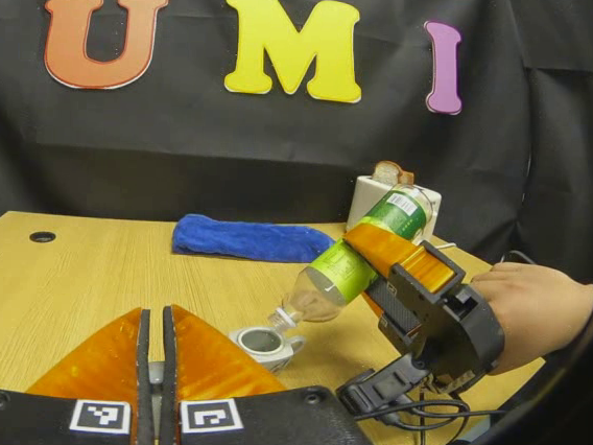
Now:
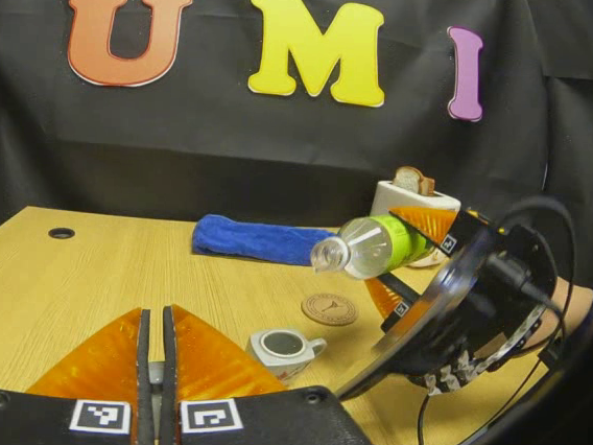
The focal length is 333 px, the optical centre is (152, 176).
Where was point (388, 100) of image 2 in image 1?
[366, 96]
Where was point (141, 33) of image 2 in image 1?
[117, 35]
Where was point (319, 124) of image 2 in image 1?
[297, 122]
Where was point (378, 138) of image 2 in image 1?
[356, 134]
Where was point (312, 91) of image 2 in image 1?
[289, 89]
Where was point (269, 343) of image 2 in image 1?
[247, 340]
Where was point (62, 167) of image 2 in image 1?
[41, 171]
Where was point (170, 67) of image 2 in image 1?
[146, 68]
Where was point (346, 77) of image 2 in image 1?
[322, 74]
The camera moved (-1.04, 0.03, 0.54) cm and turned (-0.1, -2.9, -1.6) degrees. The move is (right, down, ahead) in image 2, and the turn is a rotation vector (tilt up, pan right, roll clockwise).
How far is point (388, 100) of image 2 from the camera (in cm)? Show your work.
In image 1: (366, 96)
Lens distortion: too large to triangulate
Estimated depth: about 64.9 cm
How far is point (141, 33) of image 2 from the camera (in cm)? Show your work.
In image 1: (117, 35)
Lens distortion: too large to triangulate
Estimated depth: about 74.7 cm
